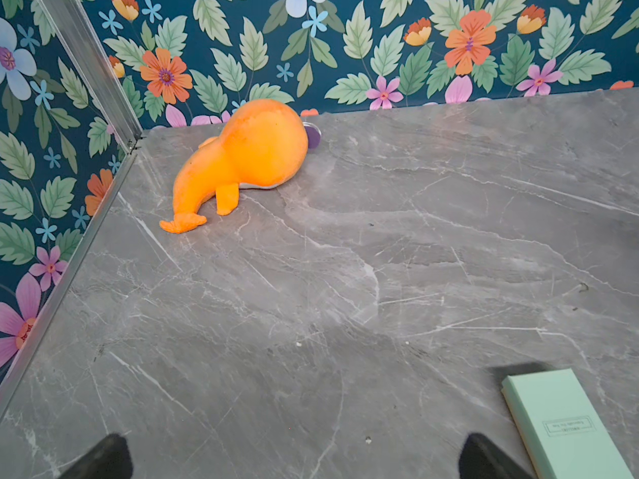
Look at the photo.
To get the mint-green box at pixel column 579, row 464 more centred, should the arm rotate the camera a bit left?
No
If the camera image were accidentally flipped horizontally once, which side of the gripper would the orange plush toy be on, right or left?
Right
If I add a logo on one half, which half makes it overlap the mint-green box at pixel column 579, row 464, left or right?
Right
